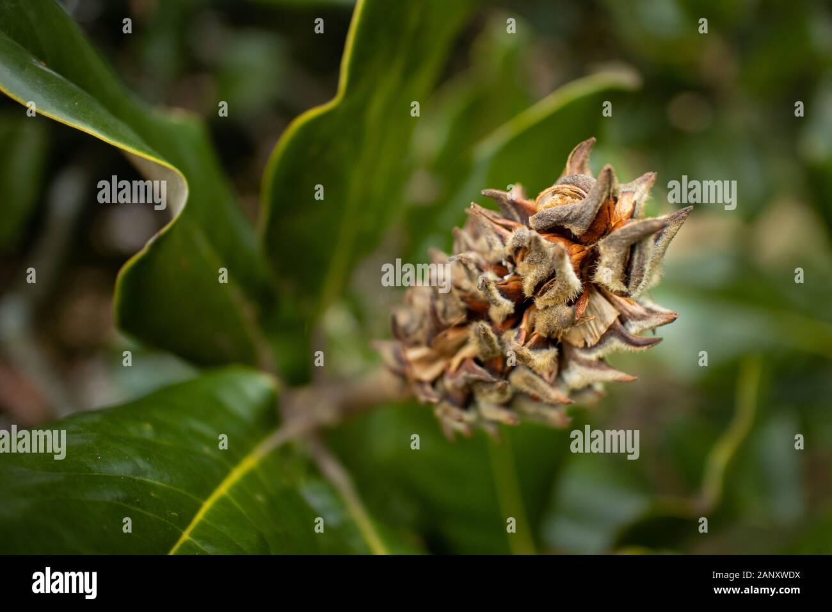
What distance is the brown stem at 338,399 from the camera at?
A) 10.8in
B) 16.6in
A) 10.8in
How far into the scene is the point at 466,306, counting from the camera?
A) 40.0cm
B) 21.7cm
B) 21.7cm
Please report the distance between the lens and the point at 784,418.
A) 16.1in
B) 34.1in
A) 16.1in
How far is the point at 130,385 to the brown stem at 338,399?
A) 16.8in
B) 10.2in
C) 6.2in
C) 6.2in
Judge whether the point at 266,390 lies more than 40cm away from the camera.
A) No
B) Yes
A) No
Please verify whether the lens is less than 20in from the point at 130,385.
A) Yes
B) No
A) Yes
